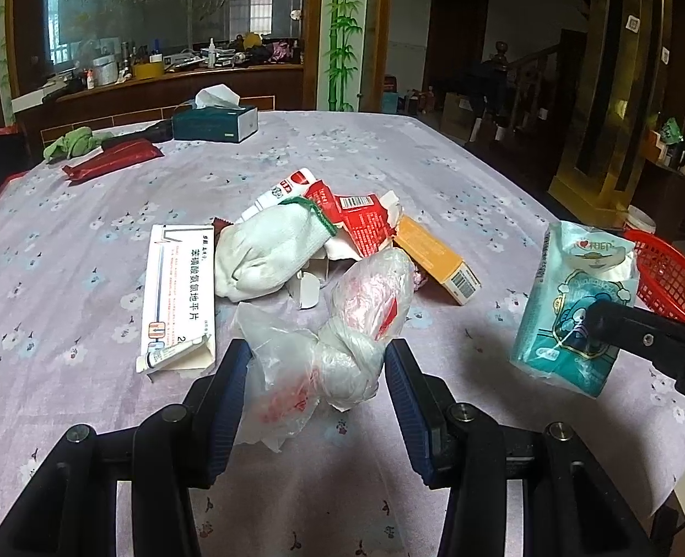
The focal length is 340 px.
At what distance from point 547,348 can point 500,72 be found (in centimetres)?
326.9

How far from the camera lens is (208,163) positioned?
461 mm

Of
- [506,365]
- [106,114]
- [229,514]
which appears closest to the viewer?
[229,514]

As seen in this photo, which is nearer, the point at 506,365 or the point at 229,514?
the point at 229,514

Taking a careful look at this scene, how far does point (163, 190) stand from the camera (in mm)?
386

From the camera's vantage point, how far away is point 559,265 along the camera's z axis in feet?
0.463

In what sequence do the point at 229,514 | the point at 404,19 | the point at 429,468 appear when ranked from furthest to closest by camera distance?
the point at 404,19
the point at 229,514
the point at 429,468

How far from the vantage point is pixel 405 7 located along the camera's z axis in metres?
3.486

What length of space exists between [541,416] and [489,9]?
5.619 meters

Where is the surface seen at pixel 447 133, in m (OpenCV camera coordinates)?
(1.234, -1.638, 3.518)

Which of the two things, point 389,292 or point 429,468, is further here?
point 389,292

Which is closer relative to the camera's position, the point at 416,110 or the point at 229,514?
the point at 229,514

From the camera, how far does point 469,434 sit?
0.238 ft

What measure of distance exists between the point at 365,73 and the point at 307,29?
0.307 m

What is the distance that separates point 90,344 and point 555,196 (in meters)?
2.472

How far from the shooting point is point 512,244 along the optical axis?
34.5 centimetres

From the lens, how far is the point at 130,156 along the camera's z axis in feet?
1.482

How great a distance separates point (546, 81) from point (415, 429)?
380.1 centimetres

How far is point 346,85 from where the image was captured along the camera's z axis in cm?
121.5

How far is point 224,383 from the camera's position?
92 mm

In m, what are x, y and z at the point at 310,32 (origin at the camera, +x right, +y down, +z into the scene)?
(-0.096, -0.841, 0.941)

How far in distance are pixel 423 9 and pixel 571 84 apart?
2440 millimetres

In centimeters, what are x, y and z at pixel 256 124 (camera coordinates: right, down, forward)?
(-16.4, -29.7, 59.3)
